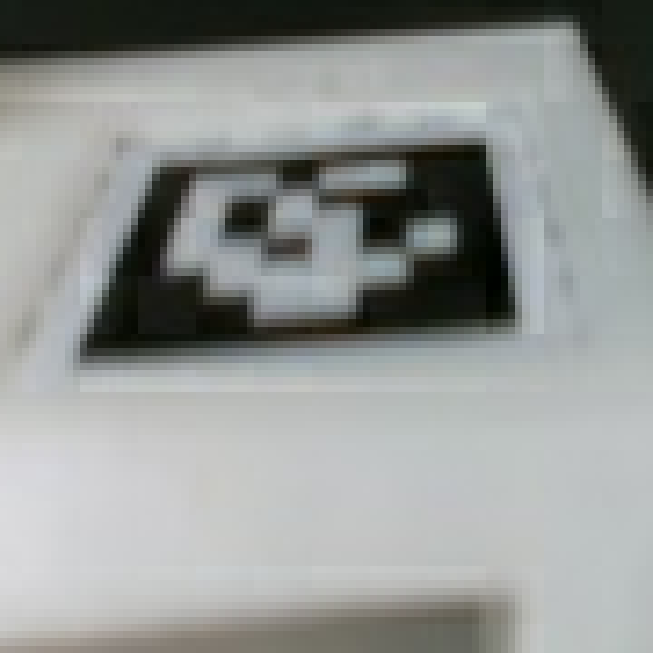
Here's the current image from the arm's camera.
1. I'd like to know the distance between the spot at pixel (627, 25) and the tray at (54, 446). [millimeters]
98 millimeters
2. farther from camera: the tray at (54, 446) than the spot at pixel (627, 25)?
no
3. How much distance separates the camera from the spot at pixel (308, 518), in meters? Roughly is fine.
0.05 meters
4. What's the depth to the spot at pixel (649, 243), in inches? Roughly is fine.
2 inches
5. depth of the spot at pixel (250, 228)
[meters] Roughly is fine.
0.05 meters
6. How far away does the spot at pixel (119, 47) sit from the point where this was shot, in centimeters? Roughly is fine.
13 centimeters
